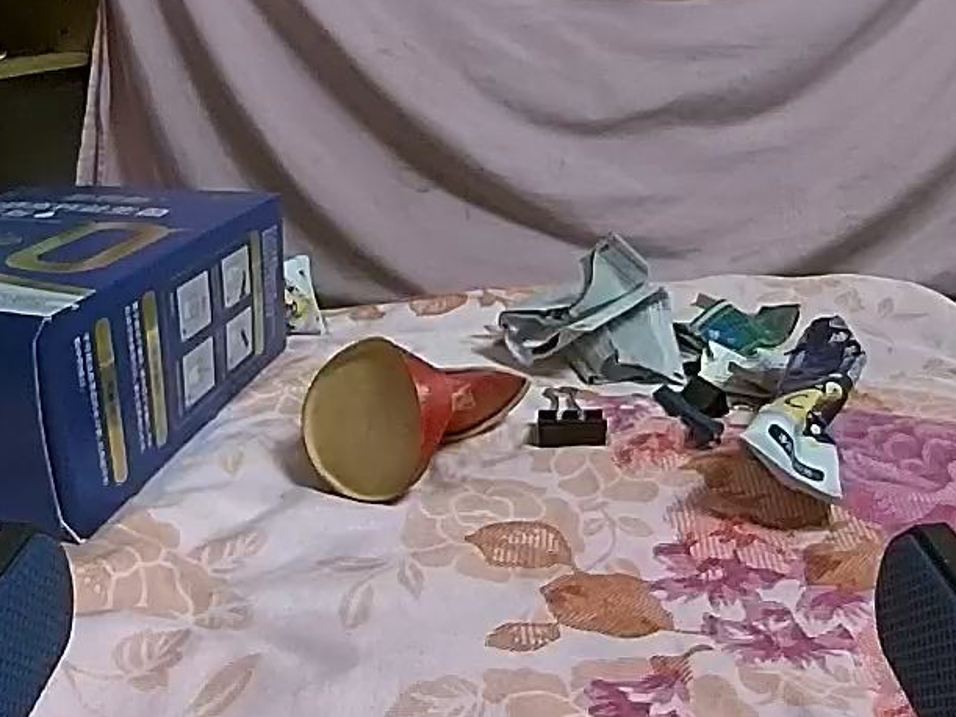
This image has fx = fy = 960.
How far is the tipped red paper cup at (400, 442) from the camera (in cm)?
30.5
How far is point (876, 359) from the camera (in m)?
0.47
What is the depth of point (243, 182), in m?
1.28
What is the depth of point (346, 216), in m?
1.27
